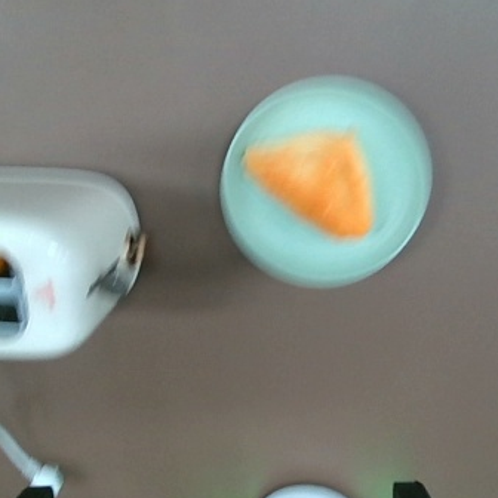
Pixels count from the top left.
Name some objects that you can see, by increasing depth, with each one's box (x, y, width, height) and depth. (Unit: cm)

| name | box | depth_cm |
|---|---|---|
| orange toast slice | [245, 130, 129, 109] | 52.5 |
| light green plate | [221, 77, 212, 211] | 59.2 |

